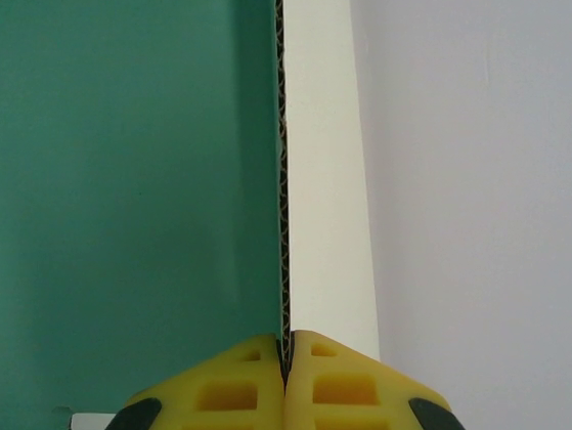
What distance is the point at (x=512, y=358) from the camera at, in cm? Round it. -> 41 cm
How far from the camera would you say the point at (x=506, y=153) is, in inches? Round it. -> 15 in
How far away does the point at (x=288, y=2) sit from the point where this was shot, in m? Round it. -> 0.29 m
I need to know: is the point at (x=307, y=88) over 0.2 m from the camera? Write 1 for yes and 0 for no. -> 1
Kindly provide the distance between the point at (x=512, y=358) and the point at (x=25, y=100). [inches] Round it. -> 19 in
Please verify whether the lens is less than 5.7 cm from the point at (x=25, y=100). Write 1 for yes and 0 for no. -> 0
